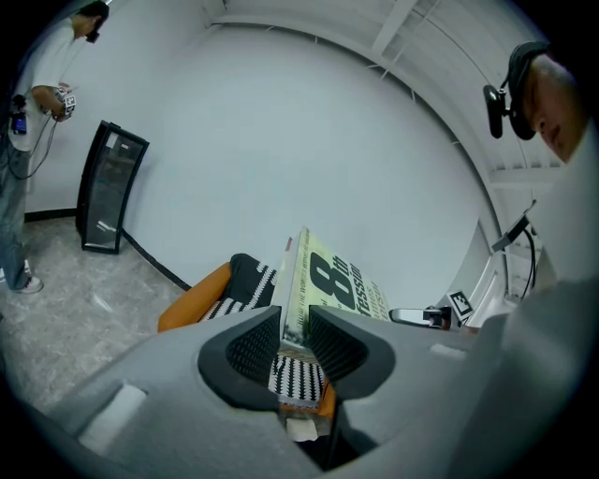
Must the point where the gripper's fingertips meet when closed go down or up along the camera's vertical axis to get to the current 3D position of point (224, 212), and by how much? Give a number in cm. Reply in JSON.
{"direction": "up", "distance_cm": 10.2}

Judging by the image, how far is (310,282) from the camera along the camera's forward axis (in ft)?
0.434

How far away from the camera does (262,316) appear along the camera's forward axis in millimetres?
85

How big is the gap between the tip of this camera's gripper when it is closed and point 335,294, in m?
0.042

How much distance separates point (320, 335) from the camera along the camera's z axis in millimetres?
89

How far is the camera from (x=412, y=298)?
0.379 meters

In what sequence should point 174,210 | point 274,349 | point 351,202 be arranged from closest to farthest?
point 274,349 → point 174,210 → point 351,202

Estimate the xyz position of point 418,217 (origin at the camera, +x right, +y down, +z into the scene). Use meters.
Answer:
(0.372, -0.065, 0.361)

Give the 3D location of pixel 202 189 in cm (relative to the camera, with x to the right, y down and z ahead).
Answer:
(-18.5, -9.3, 23.1)

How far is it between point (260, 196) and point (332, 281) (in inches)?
8.40

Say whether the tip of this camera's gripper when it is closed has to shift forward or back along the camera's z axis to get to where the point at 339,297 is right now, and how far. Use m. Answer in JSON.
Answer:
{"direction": "forward", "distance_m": 0.029}

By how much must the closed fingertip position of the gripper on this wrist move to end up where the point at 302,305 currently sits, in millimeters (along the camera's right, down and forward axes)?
(-5, 5, 5)

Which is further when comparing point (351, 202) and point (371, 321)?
point (351, 202)

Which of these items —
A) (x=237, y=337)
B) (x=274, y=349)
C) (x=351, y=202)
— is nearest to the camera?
(x=237, y=337)

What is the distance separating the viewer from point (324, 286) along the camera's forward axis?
13.8 cm

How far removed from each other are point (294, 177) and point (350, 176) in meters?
0.139

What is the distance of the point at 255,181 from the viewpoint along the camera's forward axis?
0.870 ft

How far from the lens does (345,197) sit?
12.42 inches

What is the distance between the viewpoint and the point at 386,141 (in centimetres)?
33.6

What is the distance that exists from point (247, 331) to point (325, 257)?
0.385ft

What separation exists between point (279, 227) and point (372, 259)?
0.242m

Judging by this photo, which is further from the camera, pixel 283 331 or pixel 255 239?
pixel 255 239

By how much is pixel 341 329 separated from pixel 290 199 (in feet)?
0.854

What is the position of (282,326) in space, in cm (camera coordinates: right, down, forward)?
(-1.3, 6.9, 9.9)

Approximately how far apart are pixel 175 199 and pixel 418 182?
2.133 ft

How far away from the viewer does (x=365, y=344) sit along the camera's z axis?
54mm

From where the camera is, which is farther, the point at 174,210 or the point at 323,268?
the point at 174,210
